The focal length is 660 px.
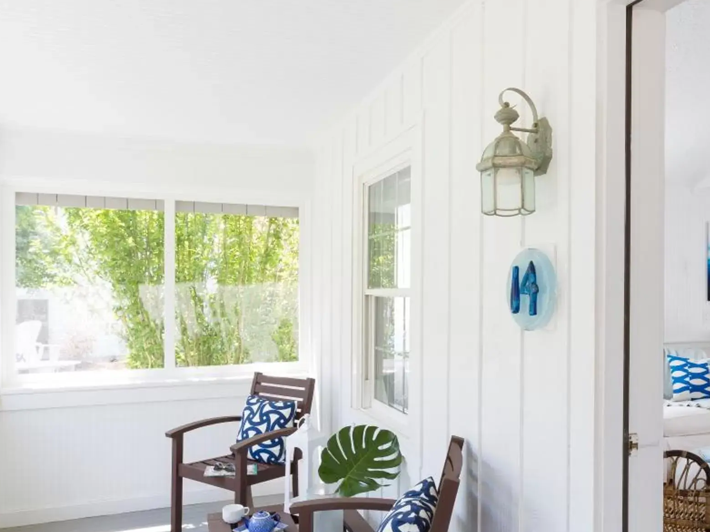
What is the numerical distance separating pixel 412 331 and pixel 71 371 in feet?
8.98

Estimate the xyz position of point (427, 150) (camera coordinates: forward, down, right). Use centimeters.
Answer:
(279, -48, 31)

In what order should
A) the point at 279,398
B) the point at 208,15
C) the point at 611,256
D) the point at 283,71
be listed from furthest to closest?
1. the point at 279,398
2. the point at 283,71
3. the point at 208,15
4. the point at 611,256

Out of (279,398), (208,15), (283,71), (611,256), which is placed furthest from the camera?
(279,398)

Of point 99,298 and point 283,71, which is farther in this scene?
point 99,298

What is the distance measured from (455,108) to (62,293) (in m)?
3.19

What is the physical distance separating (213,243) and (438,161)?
2.62 metres

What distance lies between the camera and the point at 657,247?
5.77 ft

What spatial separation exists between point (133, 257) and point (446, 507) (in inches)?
133

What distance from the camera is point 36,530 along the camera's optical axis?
13.8ft

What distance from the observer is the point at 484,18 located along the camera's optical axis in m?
2.33

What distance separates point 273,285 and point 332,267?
88cm

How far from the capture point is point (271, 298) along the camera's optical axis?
5.05 metres

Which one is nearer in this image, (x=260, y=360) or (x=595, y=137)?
(x=595, y=137)

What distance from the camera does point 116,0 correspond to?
8.00 ft

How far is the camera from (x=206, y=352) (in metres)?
4.89

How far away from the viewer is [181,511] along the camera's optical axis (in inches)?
156

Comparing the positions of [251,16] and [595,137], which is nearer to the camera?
[595,137]

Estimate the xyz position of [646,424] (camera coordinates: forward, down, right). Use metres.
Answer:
(1.73, 0.43, 0.79)

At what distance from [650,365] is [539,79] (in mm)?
906

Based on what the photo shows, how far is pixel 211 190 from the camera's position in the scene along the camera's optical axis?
4765 millimetres

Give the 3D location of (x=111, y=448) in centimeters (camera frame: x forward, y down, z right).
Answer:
(450, 122, -160)

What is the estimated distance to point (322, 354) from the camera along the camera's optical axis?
4513 millimetres
